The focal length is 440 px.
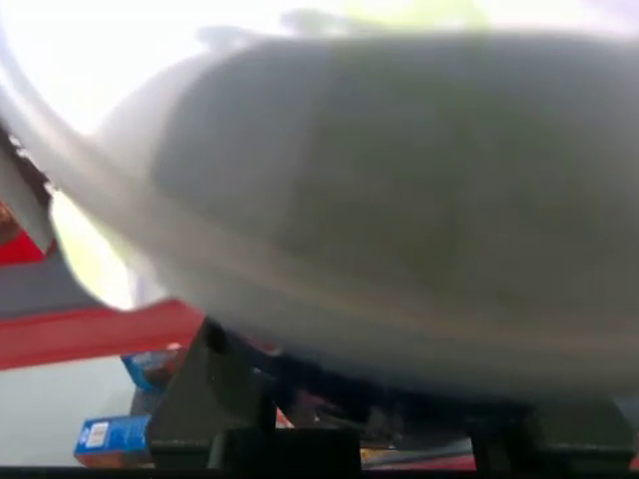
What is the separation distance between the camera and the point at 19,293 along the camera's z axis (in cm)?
34.4

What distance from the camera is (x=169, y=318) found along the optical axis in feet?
1.076

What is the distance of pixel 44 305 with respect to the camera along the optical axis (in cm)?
33.2

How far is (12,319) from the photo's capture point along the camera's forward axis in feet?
1.087

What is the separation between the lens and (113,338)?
0.337 m

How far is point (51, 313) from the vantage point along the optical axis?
0.331 meters
